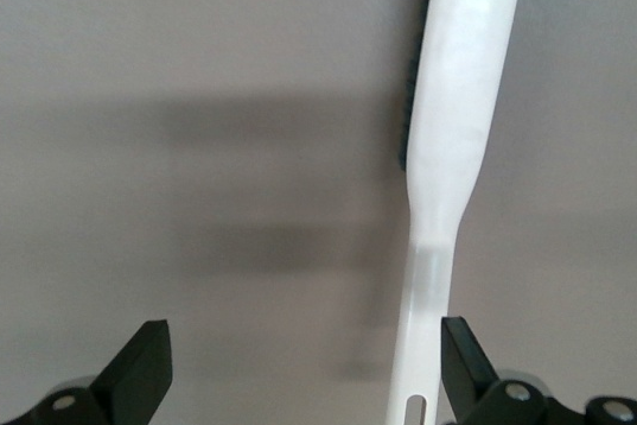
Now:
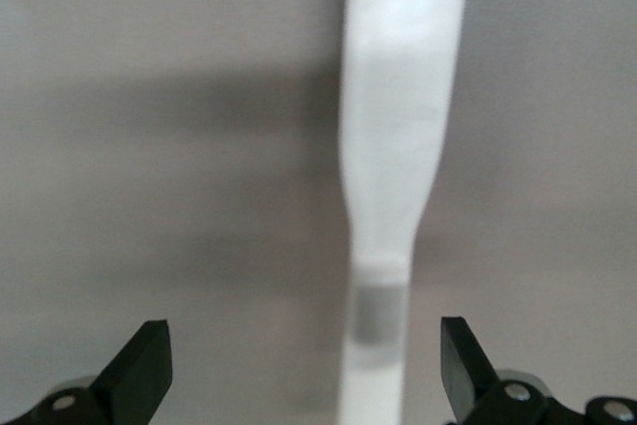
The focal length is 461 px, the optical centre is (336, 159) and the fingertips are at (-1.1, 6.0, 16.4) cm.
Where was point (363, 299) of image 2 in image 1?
[418, 275]
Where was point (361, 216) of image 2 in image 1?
[420, 207]
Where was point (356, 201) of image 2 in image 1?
[415, 197]
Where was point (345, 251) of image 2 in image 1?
[405, 236]
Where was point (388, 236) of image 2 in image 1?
[440, 225]
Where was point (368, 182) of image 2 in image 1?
[427, 181]
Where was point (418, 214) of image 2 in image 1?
[462, 210]
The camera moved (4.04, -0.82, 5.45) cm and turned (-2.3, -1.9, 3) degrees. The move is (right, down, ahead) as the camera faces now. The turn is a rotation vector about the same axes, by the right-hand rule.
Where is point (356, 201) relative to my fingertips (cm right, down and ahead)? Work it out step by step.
Same point in image 1: (415, 197)
Lens distortion: small
Corrected for the turn = (415, 197) rotated by (2.3, 1.9, -3) degrees = (432, 174)
Parallax in x = 432 - 356 = 76 px
Pixels from centre = 432 - 336 = 96 px
Depth = (focal length × move right - pixels from centre × move ahead) / parallax = (461 × 4.04 - 96 × 5.45) / 76 = (1862.44 - 523.2) / 76 = 1339.24 / 76 = 17.6 cm
Right of the camera = (x - centre x) × depth / focal length = (356 - 336) × 17.6 / 461 = 0.8 cm
Down from the camera = (y - centre y) × depth / focal length = (201 - 159) × 17.6 / 461 = 1.6 cm
Offset = (right, down, depth) - fingertips = (0.8, 1.6, 17.6) - (-1.1, 6.0, 16.4) = (1.9, -4.4, 1.2) cm
Would closing now pinch that exact spot? no
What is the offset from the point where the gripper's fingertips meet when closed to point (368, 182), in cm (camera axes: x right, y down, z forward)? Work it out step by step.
Same point in image 1: (427, 181)
Lens distortion: small
Corrected for the turn = (427, 181) rotated by (2.3, 1.9, -3) degrees = (443, 157)
Parallax in x = 443 - 368 = 75 px
Pixels from centre = 443 - 336 = 107 px
Depth = (focal length × move right - pixels from centre × move ahead) / parallax = (461 × 4.04 - 107 × 5.45) / 75 = (1862.44 - 583.15) / 75 = 1279.29 / 75 = 17.1 cm
Right of the camera = (x - centre x) × depth / focal length = (368 - 336) × 17.1 / 461 = 1.2 cm
Down from the camera = (y - centre y) × depth / focal length = (182 - 159) × 17.1 / 461 = 0.9 cm
Offset = (right, down, depth) - fingertips = (1.2, 0.9, 17.1) - (-1.1, 6.0, 16.4) = (2.3, -5.1, 0.7) cm
Would closing now pinch that exact spot? no
